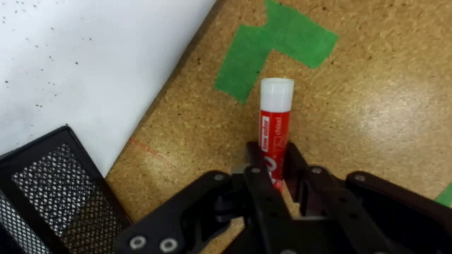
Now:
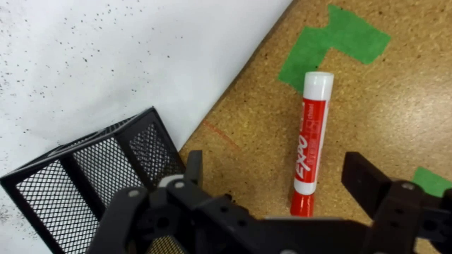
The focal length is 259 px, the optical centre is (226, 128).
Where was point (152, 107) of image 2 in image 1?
[66, 125]
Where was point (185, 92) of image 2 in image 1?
[104, 106]
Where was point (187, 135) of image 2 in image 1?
[113, 157]
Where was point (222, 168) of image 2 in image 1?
[160, 193]
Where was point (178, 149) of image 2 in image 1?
[104, 174]
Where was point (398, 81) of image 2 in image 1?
[350, 86]
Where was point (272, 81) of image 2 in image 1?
[209, 89]
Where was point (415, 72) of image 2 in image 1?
[367, 75]
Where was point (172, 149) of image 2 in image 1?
[96, 174]
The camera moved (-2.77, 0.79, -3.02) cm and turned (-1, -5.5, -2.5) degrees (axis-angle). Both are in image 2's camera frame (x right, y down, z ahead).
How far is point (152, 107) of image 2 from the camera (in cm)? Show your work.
In image 1: (66, 125)
Lens distortion: small
With the camera's turn undone = (66, 125) rotated by (1, 5.5, 2.5) degrees = (99, 115)
Shift in x = 99 − 152 = -53 px
Pixels from centre = 99 − 226 = -127 px
Depth = (focal length × move right − pixels from centre × move ahead) / shift = (259 × (-2.77) − (-127) × (-3.02)) / (-53) = (-717.43 − 383.54) / (-53) = -1100.97 / (-53) = 20.8 cm
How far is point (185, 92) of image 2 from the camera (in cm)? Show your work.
In image 1: (104, 106)
Lens distortion: small
With the camera's turn undone = (104, 106) rotated by (1, 5.5, 2.5) degrees = (134, 98)
Shift in x = 134 − 185 = -51 px
Pixels from centre = 134 − 226 = -92 px
Depth = (focal length × move right − pixels from centre × move ahead) / shift = (259 × (-2.77) − (-92) × (-3.02)) / (-51) = (-717.43 − 277.84) / (-51) = -995.27 / (-51) = 19.5 cm
